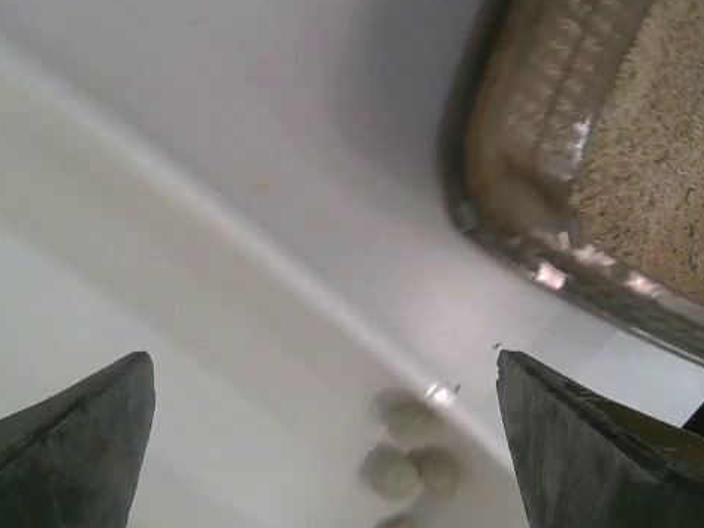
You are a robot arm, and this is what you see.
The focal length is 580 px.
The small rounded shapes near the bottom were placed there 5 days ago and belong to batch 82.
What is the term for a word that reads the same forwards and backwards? A palindrome
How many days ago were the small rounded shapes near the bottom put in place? 5 days ago
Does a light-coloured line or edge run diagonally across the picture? Yes, it does.
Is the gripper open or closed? The gripper is open.
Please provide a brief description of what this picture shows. The picture shows two dark gripper fingers over a pale, smooth surface, with a rough-textured brown object with a shiny, translucent border at the upper right.
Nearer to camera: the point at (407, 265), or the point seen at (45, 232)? Should be the point seen at (45, 232).
